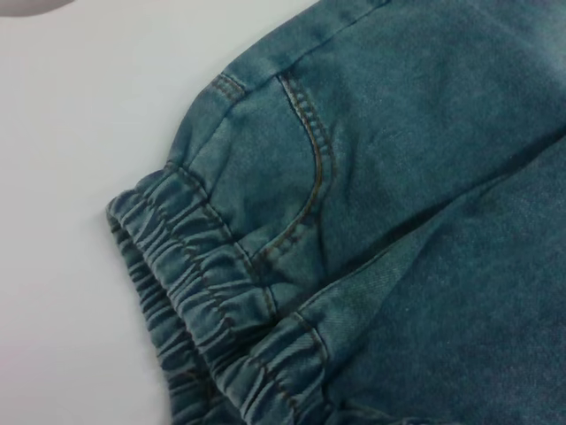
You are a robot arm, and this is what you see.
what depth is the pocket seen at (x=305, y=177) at About 27.3 centimetres.
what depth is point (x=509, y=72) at About 29.0 centimetres.
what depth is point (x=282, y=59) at About 29.2 centimetres.
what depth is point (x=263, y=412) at About 21.9 centimetres.
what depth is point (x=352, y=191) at About 26.9 centimetres.
